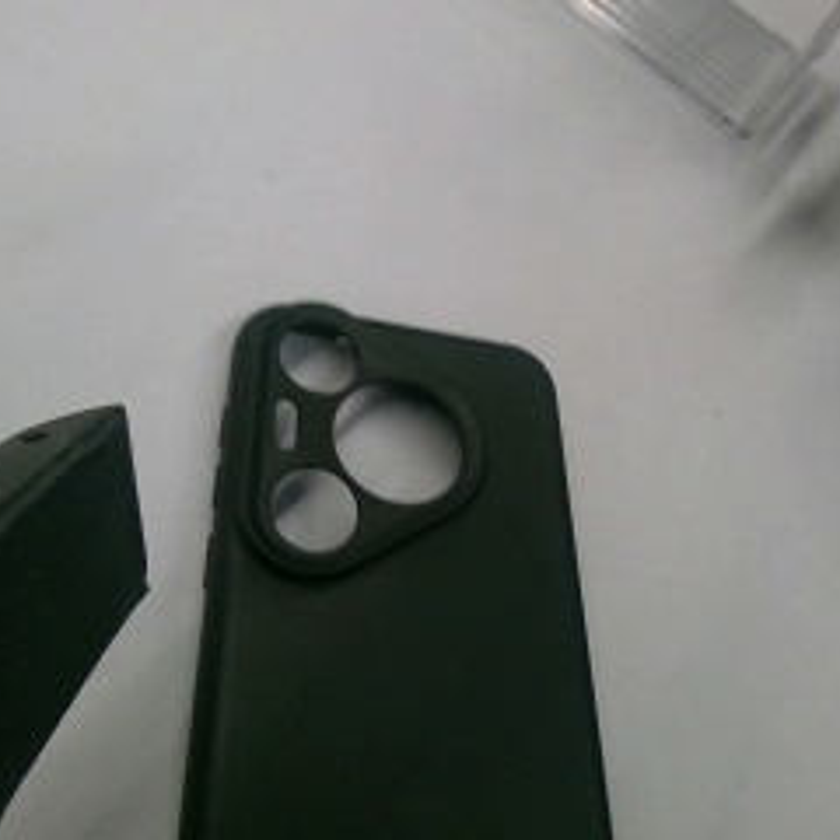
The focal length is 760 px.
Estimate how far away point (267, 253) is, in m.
0.190
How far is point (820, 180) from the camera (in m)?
0.299
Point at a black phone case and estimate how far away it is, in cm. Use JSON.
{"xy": [393, 722], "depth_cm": 13.6}
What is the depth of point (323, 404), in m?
0.162
